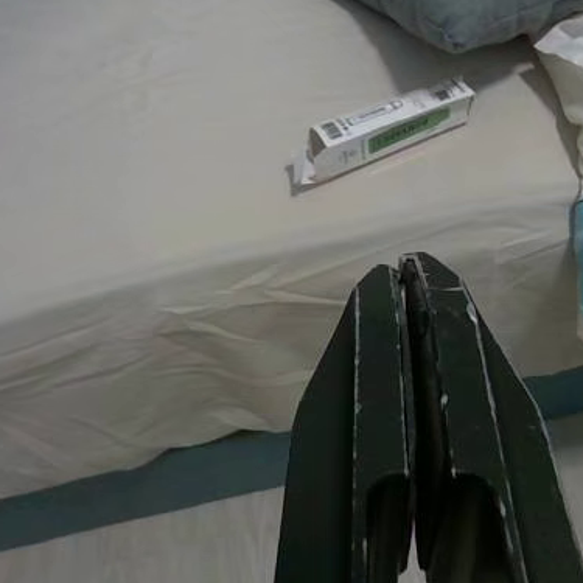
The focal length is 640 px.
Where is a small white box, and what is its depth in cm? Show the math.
Position in the image: (383, 131)
Edge pixels: (289, 166), (474, 92)
Span in the image = sqrt((474 - 289)**2 + (166 - 92)**2) = 199 px
True span ~ 15.6 cm
Distance from the camera = focal length * true span / span in the image = 640 * 15.6 / 199 = 50.2 cm
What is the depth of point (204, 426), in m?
0.570
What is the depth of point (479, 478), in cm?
6.5
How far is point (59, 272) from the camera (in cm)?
47.6
